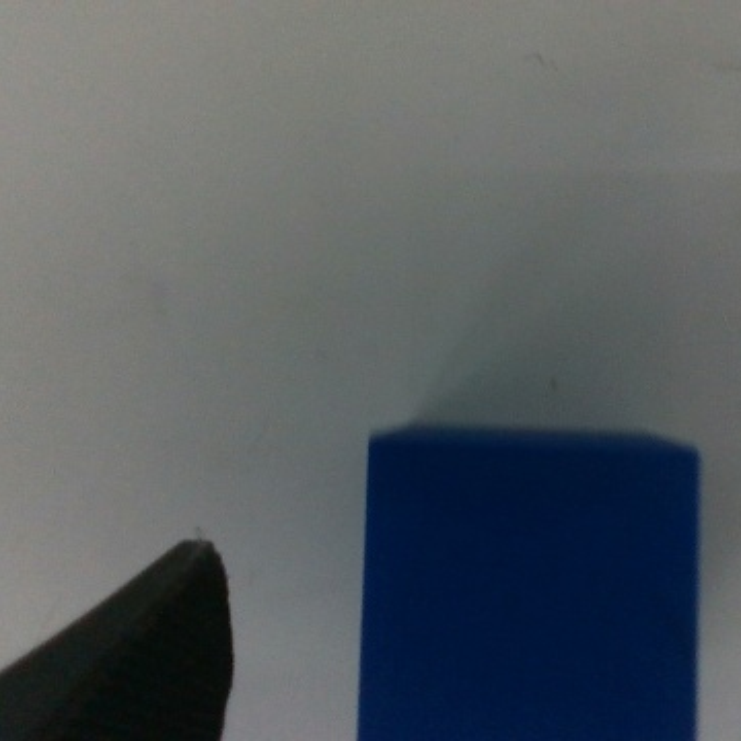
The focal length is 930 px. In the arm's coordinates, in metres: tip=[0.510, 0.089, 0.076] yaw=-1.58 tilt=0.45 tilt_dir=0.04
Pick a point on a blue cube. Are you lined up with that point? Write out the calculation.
Blue cube: pixel (534, 583)
Spot straight below the gripper: (501, 609)
Offset right in the image ~ 0.004 m
Offset up in the image ~ 0.004 m
Image right, in the arm's axes = (cos(yaw), sin(yaw)) = (cos(-1.58), sin(-1.58)) = (-0.009, -1.000)
Image up, in the arm's axes = (-sin(yaw), cos(yaw)) = (1.000, -0.009)
Move = offset right * image right + offset up * image up = 0.004 * (-0.009, -1.000) + 0.004 * (1.000, -0.009) = (0.004, -0.004) m
Goal = tip + move = (0.510, 0.089) + (0.004, -0.004) = (0.514, 0.085) m
Length of the move = sqrt(0.004**2 + (-0.004)**2) = 0.006 m
Lined up (within 0.02 m)? 0.006 < 0.02, so yes
